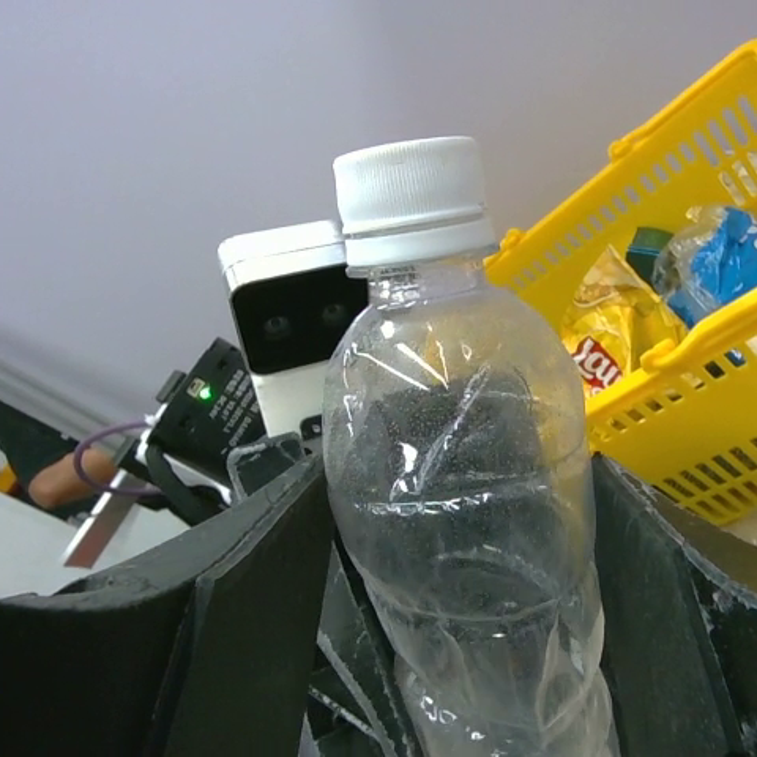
Hey, how wide's the white cap seen at (410, 196)? A rough figure will do.

3 centimetres

